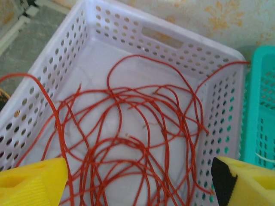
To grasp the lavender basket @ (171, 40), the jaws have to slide right.
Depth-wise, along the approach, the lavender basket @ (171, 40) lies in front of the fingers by 208 millimeters.
